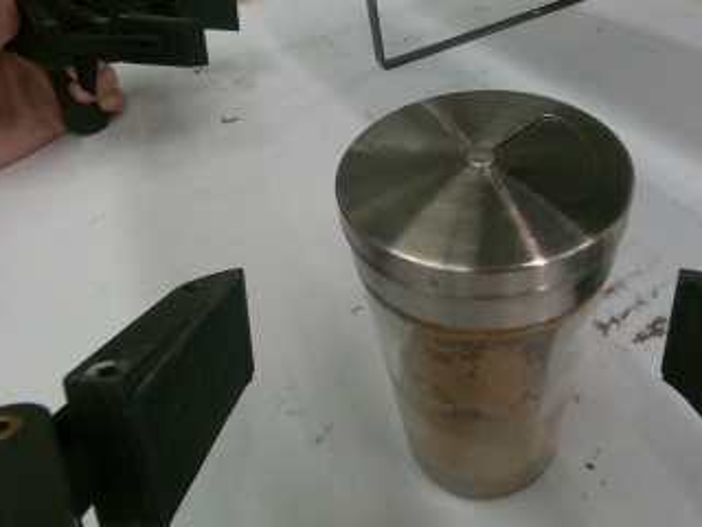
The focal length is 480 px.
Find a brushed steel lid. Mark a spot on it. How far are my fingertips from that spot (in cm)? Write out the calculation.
Where the fingertips would meet: at (448, 299), depth ≈ 11.2 cm
Brushed steel lid: at (485, 178), depth ≈ 7.7 cm
Ahead = object depth - fingertip depth = 7.7 - 11.2 = -3.5 cm
Right of the fingertips ≈ 0.3 cm
Down from the fingertips ≈ -2.2 cm
Distance = √(ahead² + right² + down²) = √((-3.5)² + 0.3² + (-2.2)²) = 4.1 cm
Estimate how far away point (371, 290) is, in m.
0.08
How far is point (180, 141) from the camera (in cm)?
29.7
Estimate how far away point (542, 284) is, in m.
0.07
